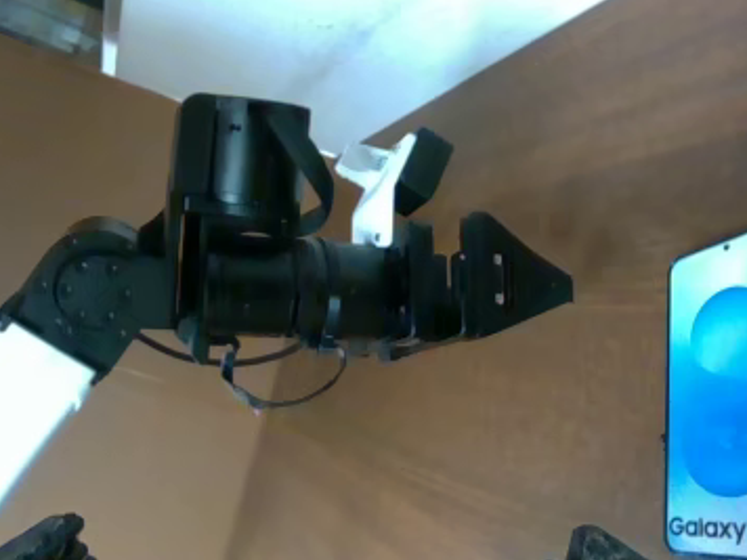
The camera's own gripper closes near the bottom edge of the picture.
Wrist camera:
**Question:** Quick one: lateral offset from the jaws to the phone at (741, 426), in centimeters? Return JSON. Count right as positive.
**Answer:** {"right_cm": 19.0}

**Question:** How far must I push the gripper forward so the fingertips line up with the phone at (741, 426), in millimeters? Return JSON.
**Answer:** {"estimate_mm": 191}

